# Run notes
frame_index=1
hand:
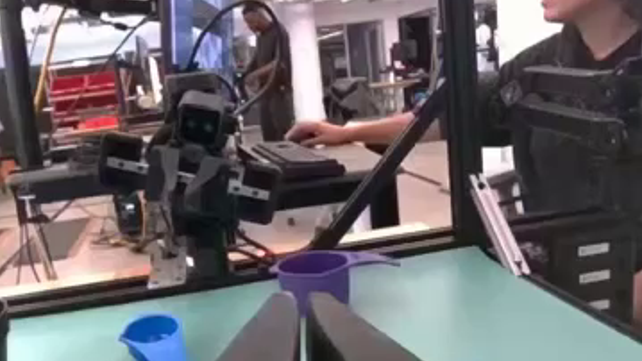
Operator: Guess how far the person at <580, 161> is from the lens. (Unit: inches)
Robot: 36.0
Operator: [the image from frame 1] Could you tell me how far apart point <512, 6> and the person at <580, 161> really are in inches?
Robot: 125.4
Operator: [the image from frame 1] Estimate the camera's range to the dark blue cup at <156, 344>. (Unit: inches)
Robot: 20.9
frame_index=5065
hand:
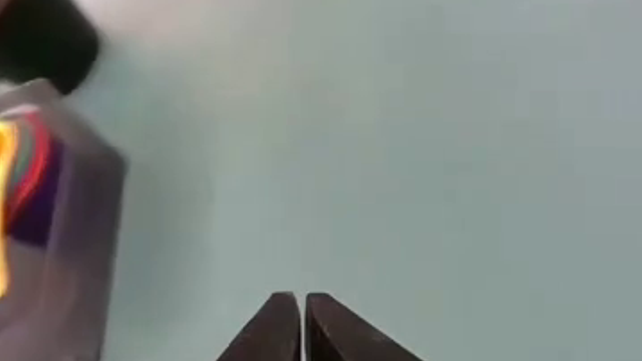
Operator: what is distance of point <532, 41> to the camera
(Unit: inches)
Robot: 12.3
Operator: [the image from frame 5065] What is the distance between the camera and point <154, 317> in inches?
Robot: 13.2
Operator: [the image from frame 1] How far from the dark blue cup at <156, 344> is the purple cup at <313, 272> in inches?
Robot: 8.3
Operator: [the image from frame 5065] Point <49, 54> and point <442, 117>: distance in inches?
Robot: 12.4
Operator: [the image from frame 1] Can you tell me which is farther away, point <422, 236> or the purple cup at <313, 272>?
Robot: point <422, 236>
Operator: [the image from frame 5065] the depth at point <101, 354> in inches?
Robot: 13.4
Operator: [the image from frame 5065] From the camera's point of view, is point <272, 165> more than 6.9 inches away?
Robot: Yep.
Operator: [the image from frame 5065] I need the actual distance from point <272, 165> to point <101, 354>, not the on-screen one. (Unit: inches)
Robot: 6.3
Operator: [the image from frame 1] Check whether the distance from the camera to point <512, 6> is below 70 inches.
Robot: Nope.
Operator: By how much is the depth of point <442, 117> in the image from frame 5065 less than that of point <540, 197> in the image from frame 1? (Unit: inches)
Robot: 25.6
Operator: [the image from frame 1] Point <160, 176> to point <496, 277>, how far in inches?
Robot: 16.0
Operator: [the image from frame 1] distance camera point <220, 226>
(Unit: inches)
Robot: 29.4
